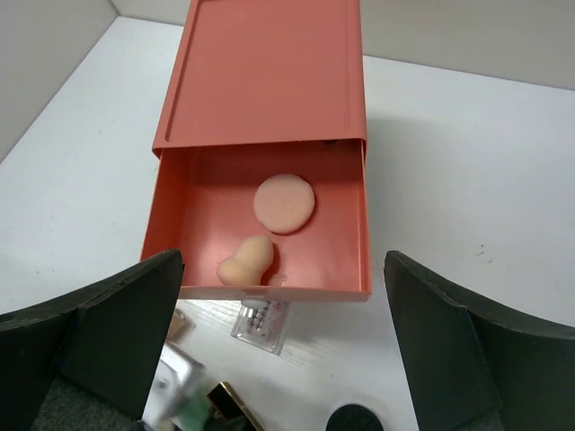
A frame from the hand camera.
(1) Is the peach egg-shaped sponge at (284,199) at a distance of less than 8 cm from the tips of the gripper fingers?
Solution: No.
